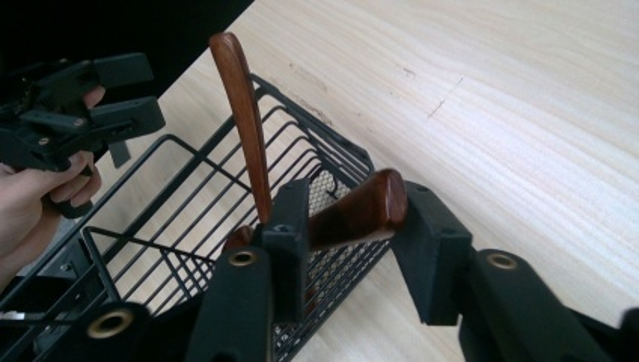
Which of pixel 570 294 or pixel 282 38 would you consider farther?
pixel 282 38

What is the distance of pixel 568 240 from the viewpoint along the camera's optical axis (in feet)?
0.69

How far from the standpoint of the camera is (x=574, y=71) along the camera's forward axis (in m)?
0.25

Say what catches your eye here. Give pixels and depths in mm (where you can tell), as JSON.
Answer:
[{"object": "taller utensil", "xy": [241, 113], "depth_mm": 158}, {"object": "basket", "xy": [187, 227]}]

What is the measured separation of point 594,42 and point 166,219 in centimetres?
39.7

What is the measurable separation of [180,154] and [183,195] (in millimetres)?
49

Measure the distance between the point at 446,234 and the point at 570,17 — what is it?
0.30 metres

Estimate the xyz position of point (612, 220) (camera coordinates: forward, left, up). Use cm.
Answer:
(20.7, -18.6, -2.5)

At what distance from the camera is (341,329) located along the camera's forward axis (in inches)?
9.27

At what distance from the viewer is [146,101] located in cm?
22.1

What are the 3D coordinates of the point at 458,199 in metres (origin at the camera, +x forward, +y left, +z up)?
(0.241, -0.103, -0.014)

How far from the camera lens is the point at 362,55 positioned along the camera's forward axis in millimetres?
318

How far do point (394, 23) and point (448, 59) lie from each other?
71 millimetres

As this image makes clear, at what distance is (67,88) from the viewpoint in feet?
0.85

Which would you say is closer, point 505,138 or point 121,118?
point 121,118

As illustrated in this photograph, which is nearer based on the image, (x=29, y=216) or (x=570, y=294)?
(x=570, y=294)

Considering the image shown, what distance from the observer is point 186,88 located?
385 millimetres

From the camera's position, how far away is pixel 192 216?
12.34 inches
